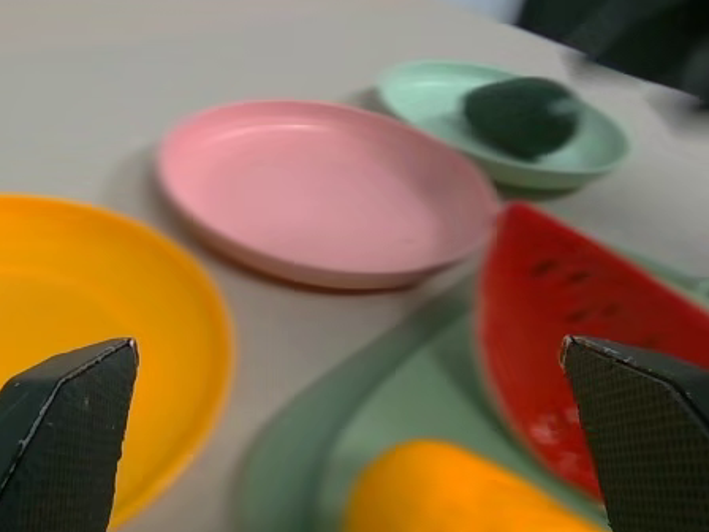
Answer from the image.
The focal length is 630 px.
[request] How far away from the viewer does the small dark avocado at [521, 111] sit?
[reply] 454 mm
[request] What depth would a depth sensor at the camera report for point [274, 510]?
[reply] 197 mm
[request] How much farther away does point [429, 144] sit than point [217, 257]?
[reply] 113 mm
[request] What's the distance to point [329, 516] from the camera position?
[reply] 198 mm
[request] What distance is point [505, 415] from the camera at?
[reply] 244 mm
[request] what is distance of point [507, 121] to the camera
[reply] 459 mm
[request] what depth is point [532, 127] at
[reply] 457 mm
